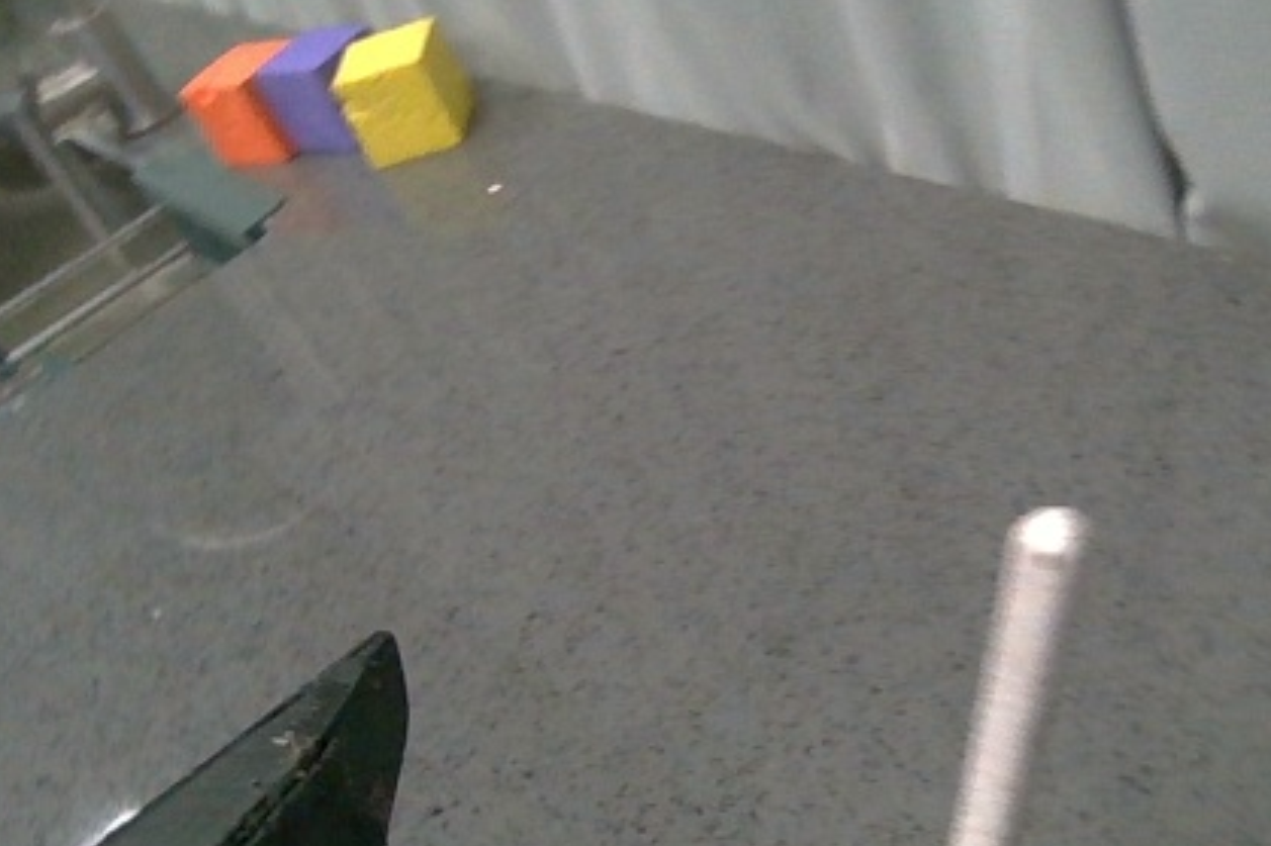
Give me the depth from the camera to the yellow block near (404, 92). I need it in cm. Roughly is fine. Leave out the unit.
73

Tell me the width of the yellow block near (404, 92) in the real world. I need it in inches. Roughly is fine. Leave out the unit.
3

